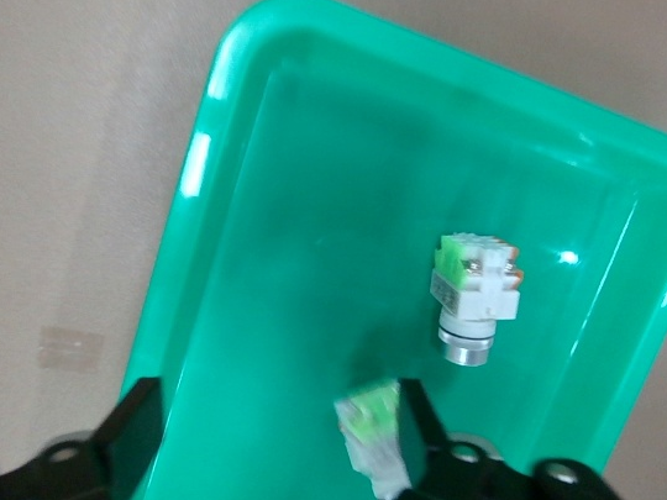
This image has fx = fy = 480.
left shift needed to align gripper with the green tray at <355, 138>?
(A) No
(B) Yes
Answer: (A) No
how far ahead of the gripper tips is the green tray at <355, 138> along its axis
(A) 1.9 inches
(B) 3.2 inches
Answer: (B) 3.2 inches
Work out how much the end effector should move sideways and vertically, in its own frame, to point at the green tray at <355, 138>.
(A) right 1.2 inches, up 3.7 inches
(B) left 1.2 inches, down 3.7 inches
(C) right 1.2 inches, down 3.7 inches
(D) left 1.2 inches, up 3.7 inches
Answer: (A) right 1.2 inches, up 3.7 inches
